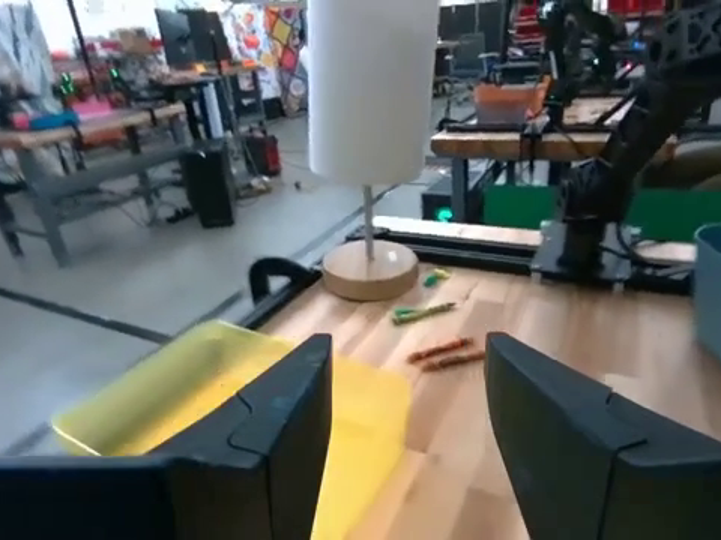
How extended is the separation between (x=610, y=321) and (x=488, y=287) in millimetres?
167

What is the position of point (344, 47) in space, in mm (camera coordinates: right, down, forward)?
(-18, -252, 549)

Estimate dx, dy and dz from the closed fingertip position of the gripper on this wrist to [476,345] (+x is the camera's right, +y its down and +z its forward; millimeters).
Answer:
(125, 69, 460)

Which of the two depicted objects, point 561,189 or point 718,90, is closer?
point 718,90

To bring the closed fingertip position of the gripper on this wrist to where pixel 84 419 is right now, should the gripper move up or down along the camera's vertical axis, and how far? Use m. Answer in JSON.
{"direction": "down", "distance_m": 0.113}

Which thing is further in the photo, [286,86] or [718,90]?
[286,86]

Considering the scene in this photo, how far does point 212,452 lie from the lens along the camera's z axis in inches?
2.31

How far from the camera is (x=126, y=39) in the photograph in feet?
14.29

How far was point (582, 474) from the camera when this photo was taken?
0.07m

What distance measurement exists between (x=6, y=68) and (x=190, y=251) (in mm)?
1996

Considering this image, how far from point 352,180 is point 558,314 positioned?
313 mm

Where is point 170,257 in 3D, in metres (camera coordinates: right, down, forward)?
(-1.275, -0.086, 3.282)

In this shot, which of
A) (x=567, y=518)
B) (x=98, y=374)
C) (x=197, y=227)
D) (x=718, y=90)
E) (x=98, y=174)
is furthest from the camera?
(x=197, y=227)

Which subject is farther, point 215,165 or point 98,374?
point 215,165

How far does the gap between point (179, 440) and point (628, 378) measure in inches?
21.08

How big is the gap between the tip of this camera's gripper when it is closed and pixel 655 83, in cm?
43.8

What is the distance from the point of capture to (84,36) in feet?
13.48

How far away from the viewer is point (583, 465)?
6.6 centimetres

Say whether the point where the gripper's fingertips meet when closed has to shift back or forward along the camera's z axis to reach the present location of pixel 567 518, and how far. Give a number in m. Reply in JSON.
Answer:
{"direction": "back", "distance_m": 0.038}

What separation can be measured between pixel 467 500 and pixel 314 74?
49.2cm

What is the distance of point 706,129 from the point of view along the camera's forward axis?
1650 mm

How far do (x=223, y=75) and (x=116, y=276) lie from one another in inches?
90.36

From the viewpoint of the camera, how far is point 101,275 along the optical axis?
310.5 cm

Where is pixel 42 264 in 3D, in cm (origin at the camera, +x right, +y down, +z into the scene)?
(-217.6, -3.6, 333.9)

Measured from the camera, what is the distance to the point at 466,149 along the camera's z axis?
1.78m

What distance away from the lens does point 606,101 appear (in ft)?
6.54

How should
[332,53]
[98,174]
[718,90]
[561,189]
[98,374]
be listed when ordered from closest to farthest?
[718,90], [332,53], [561,189], [98,374], [98,174]
